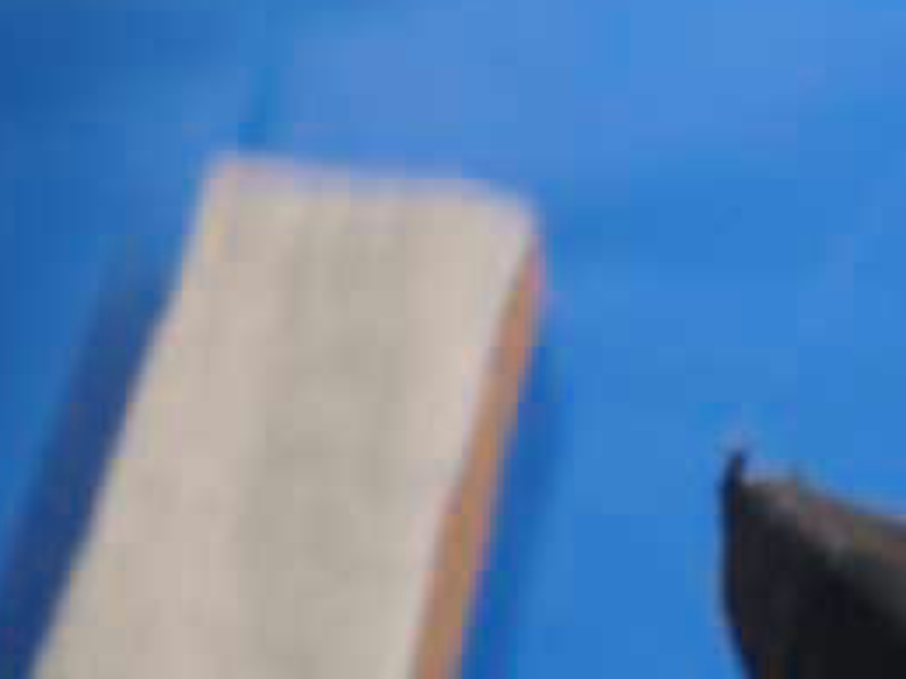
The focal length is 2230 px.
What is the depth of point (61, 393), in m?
0.38
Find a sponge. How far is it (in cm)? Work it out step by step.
Location: (299, 495)
Edge pixels: (114, 447), (489, 531)
Span in the image = √((489 − 114)² + (531 − 447)²) = 384 px
Real span ≈ 6.0 cm
Distance = focal length × real span ÷ span in the image = 2230 × 6.0 ÷ 384 = 34.8 cm
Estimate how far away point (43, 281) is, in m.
0.40
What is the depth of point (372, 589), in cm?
32.1
